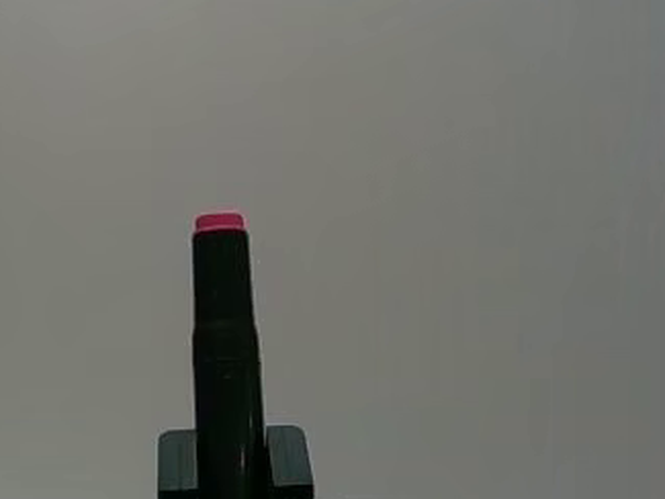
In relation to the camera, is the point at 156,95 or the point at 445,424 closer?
the point at 445,424

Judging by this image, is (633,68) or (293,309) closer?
(633,68)

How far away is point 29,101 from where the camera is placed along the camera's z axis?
558 mm

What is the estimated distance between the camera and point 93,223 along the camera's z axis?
0.53 m

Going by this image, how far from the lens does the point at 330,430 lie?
1.437ft

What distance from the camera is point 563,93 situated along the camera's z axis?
377mm

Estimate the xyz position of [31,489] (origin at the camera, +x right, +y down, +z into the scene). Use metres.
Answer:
(-0.215, 0.173, 0.558)

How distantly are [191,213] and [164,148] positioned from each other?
0.05 meters

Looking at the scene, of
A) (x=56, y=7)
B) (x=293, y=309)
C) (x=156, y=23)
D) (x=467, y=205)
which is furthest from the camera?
(x=56, y=7)

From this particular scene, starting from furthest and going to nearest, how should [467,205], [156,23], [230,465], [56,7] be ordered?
[56,7] > [156,23] > [467,205] > [230,465]

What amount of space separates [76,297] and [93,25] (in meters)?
0.19

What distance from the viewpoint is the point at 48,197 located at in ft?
1.80

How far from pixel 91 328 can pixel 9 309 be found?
87 mm

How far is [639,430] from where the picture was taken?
364 mm

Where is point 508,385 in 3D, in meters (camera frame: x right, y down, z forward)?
(0.080, 0.063, 0.391)

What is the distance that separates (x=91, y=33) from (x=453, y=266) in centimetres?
29.6

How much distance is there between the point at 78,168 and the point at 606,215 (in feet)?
1.10

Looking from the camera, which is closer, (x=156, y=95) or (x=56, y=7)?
(x=156, y=95)

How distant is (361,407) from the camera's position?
429 millimetres

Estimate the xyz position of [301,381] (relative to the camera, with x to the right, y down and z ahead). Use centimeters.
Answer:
(-1.8, 7.2, 44.6)

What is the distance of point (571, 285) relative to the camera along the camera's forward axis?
0.38m

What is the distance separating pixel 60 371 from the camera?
21.36 inches

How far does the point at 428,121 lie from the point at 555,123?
0.199 ft
